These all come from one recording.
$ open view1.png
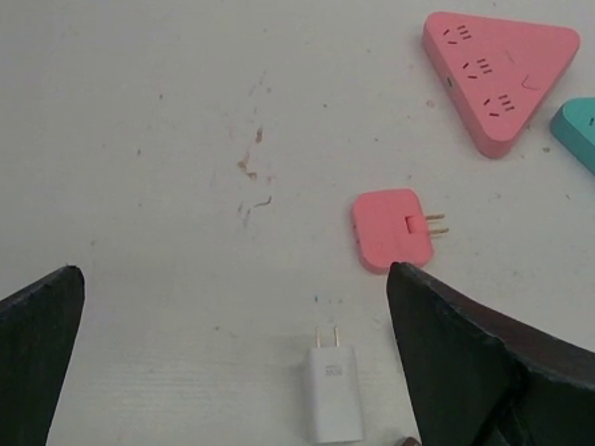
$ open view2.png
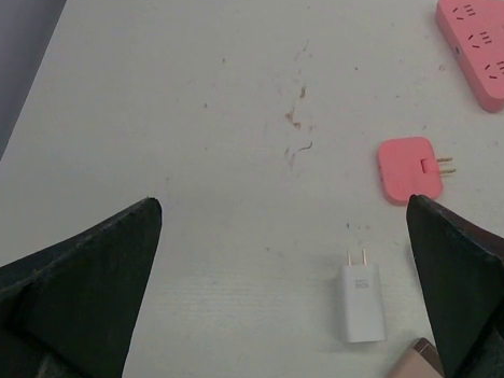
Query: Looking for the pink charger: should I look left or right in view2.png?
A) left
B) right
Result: B
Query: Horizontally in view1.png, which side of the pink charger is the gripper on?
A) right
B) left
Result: B
